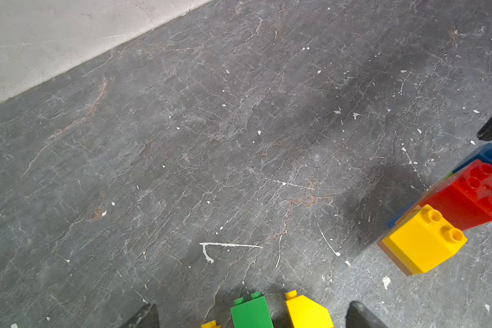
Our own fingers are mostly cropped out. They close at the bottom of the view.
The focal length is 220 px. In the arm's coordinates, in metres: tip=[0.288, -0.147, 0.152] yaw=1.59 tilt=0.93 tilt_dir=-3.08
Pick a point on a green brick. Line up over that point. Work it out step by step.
Green brick: at (250, 313)
Spot straight below the gripper: (257, 315)
Error right in the picture: about -0.007 m
Error up in the picture: about 0.001 m
Picture right, in the arm's axes = (cos(yaw), sin(yaw)) = (cos(1.59), sin(1.59)) = (-0.019, 1.000)
Picture up, in the arm's axes = (-sin(yaw), cos(yaw)) = (-1.000, -0.019)
Move = error right * picture right + error up * picture up = -0.007 * (-0.019, 1.000) + 0.001 * (-1.000, -0.019) = (-0.001, -0.007) m
Goal = tip + move = (0.288, -0.147) + (-0.001, -0.007) = (0.287, -0.154) m
Distance to move = sqrt((-0.001)^2 + (-0.007)^2) = 0.007 m
Already lined up (within 0.02 m)? 0.007 < 0.02, so yes
